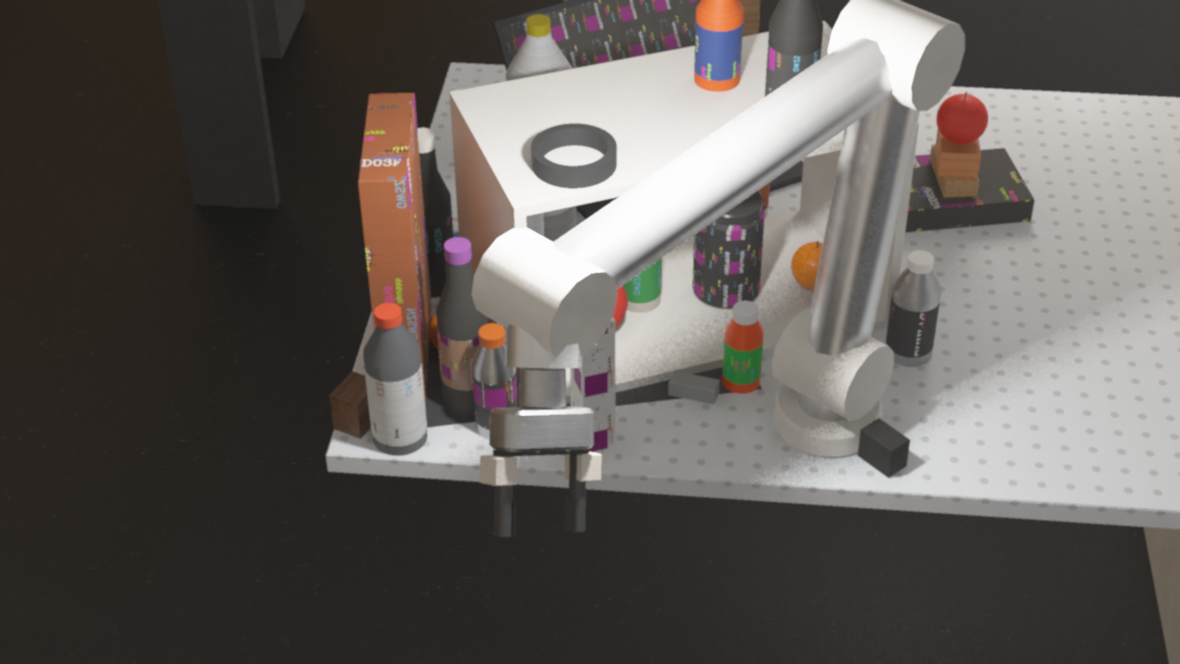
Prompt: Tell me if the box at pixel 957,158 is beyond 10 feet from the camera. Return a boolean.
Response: false

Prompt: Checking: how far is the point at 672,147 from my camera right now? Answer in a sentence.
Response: The point at 672,147 sits about 6.7 feet away.

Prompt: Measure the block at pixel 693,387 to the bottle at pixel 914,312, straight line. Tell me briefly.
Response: ~0.9 feet

